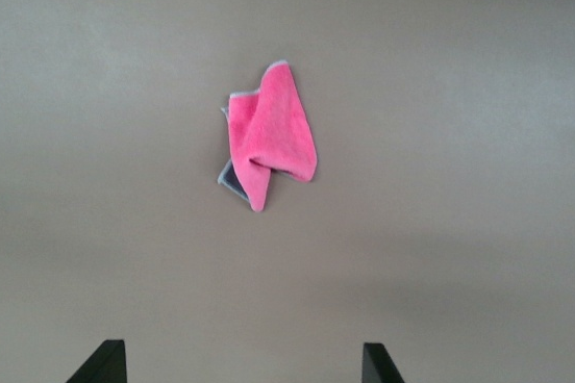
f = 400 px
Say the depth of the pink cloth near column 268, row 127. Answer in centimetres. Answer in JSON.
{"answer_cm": 51.6}

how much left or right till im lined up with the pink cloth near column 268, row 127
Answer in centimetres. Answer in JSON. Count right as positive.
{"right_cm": 0.6}

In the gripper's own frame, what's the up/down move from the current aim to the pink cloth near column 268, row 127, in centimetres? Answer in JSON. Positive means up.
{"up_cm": 11.7}

